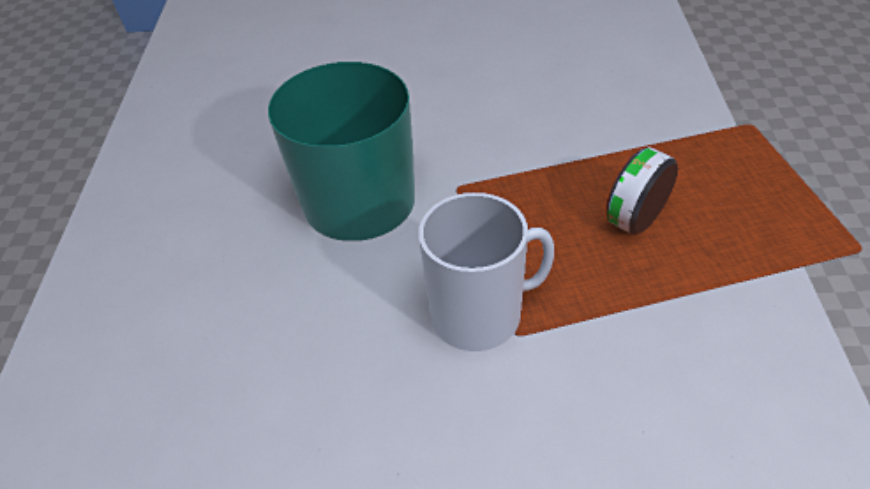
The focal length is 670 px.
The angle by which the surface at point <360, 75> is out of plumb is 1 degree.
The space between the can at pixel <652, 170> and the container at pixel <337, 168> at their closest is 20.5 cm.
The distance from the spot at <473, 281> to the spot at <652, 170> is 23.1 cm.
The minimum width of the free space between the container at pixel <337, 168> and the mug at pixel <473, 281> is 9.6 cm.
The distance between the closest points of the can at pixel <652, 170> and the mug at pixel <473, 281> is 10.0 cm.
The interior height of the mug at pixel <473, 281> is 11.1 cm.
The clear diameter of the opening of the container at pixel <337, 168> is 13.5 cm.
